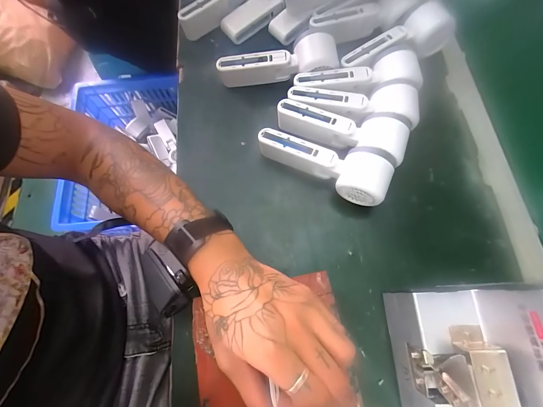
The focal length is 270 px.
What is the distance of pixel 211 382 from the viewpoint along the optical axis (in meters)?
0.247

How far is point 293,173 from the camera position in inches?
13.69

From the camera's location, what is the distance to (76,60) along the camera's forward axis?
51.28 inches

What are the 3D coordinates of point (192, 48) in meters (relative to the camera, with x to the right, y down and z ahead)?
(-0.130, -0.255, 0.436)

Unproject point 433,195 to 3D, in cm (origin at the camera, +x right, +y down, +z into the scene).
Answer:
(20.7, -1.0, 34.0)

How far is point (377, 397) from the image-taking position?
0.900 ft

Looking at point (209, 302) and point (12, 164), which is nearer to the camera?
point (209, 302)

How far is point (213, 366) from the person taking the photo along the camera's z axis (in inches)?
9.93

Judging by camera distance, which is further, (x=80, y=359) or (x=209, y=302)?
(x=80, y=359)

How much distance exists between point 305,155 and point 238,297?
0.595 feet

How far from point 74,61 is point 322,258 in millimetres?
1614

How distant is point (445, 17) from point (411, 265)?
32.5cm

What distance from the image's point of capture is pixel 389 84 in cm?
32.8

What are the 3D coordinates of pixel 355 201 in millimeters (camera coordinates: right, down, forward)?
(105, -3, 330)

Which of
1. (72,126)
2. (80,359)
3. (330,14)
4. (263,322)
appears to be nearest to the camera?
(263,322)

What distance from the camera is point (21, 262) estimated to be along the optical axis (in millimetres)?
258

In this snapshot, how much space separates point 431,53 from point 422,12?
0.053 metres

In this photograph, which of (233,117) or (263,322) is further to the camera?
(233,117)

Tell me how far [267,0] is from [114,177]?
333 mm

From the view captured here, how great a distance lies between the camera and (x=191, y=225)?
0.841 ft

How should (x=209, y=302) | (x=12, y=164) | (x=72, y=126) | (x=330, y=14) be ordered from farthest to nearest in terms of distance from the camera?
(x=330, y=14), (x=72, y=126), (x=12, y=164), (x=209, y=302)

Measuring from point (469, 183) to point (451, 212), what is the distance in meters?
0.047

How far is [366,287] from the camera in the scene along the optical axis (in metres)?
0.308
